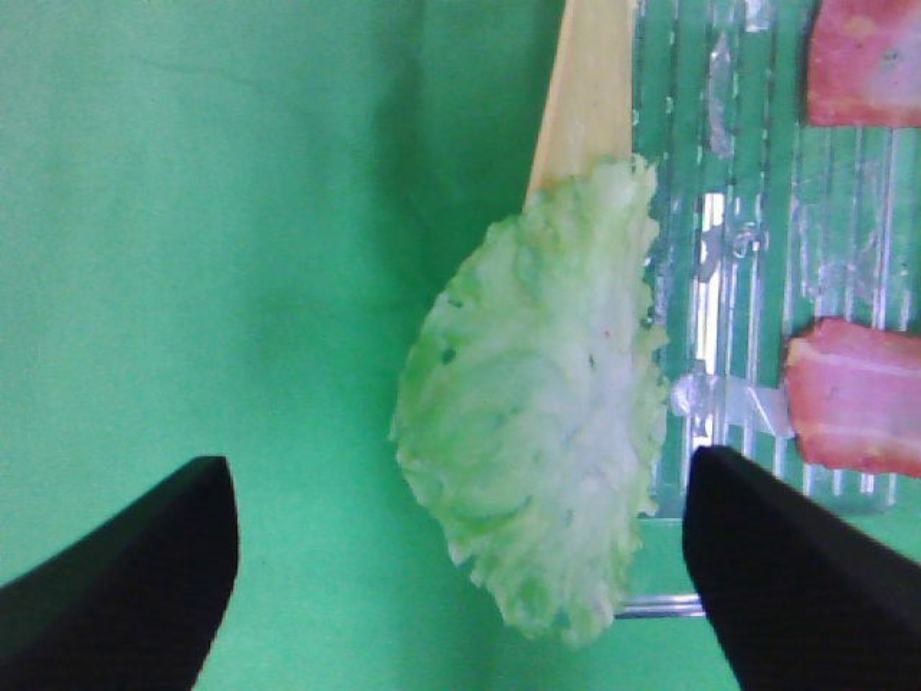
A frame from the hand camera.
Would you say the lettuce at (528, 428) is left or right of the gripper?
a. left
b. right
b

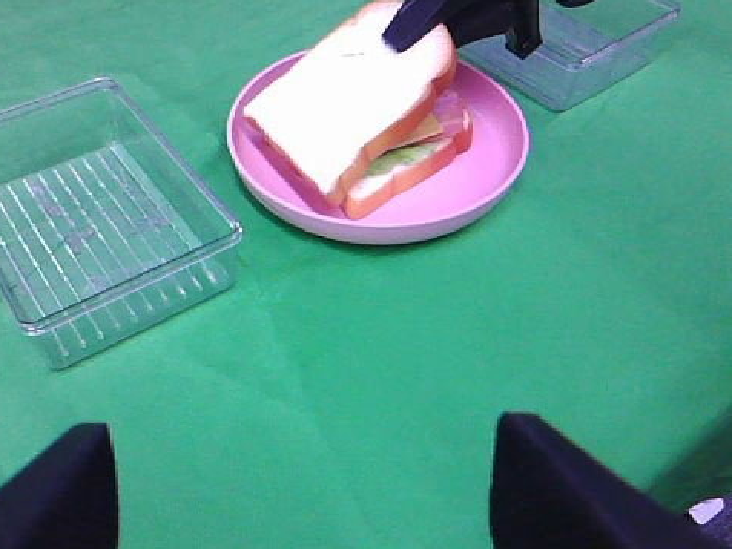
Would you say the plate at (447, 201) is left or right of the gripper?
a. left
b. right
b

